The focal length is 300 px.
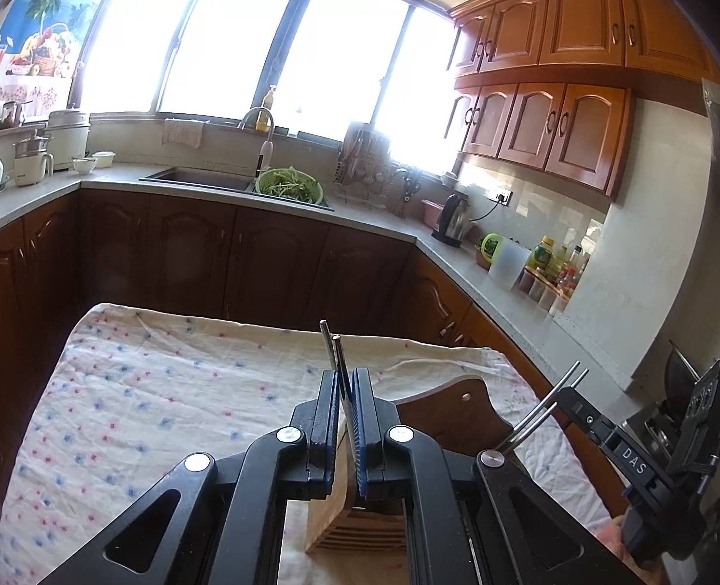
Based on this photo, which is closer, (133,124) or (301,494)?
(301,494)

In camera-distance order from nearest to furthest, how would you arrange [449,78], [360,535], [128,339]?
1. [360,535]
2. [128,339]
3. [449,78]

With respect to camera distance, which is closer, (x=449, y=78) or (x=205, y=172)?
(x=205, y=172)

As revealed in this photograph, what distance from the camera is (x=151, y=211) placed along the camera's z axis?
885 millimetres

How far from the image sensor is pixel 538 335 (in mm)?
683

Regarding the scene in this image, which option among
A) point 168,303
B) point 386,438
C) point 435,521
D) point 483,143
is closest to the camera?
point 435,521

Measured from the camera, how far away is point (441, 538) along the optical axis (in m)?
0.04

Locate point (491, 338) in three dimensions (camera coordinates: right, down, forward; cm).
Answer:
(35.7, 12.1, 74.7)

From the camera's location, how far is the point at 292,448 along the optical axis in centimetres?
6.8

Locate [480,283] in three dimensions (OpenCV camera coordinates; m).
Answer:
(0.389, -0.031, 0.907)

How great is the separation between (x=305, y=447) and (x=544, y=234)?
56.70 inches

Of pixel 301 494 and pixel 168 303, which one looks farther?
pixel 168 303

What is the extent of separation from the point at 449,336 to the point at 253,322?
0.81 m

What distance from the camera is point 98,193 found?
767 mm

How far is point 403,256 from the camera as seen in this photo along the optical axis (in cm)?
124.9

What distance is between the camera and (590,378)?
562 mm

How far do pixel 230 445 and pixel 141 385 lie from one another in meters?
0.13

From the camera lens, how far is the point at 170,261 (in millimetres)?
1001

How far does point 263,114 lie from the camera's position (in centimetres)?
127.7

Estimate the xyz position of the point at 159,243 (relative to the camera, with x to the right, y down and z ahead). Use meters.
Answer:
(-0.769, -0.196, 0.954)

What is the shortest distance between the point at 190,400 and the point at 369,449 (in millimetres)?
302

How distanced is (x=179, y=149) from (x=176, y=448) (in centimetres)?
155.4

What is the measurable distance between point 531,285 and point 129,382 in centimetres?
120.0
